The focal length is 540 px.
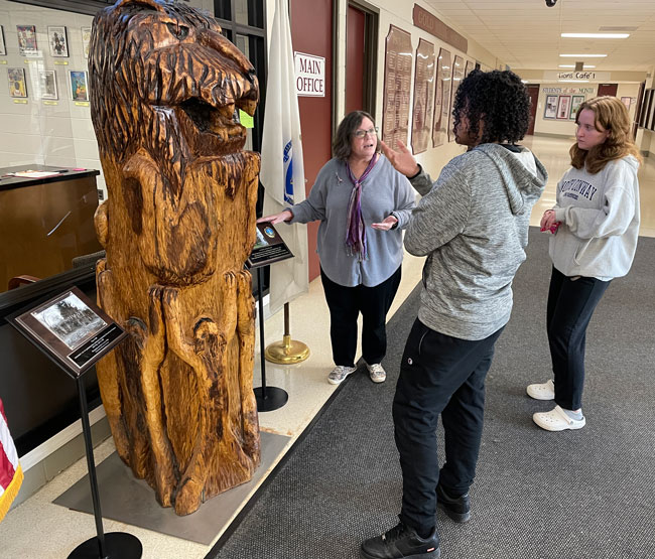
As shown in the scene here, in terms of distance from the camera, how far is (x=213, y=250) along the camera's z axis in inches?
72.1

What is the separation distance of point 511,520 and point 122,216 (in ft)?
5.89

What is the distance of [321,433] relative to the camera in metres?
2.52

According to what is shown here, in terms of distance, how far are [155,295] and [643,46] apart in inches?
470

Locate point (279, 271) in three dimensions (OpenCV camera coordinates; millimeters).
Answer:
(-289, -49, 3234)

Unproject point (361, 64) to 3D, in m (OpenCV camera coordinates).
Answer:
(0.33, -2.10, 5.23)

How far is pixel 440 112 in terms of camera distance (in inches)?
352

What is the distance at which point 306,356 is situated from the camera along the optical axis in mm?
3232

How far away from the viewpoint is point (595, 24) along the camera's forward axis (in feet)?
25.4

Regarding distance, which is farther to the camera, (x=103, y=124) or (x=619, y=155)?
(x=619, y=155)

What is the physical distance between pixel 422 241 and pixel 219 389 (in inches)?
37.0

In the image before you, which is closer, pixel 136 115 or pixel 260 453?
pixel 136 115

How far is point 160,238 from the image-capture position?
171 centimetres

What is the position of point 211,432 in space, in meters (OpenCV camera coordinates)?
(-0.44, 0.57, 2.01)

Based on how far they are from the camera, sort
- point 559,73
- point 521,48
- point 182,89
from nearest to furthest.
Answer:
point 182,89 < point 521,48 < point 559,73

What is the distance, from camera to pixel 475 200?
1.50m

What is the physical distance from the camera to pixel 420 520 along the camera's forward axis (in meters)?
1.76

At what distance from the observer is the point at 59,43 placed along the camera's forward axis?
2387 mm

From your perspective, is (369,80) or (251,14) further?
(369,80)

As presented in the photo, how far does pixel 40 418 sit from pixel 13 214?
872 millimetres

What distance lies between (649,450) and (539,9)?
19.9 ft

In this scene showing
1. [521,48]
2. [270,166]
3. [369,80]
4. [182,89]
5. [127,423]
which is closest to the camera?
[182,89]

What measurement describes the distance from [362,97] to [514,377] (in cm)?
338
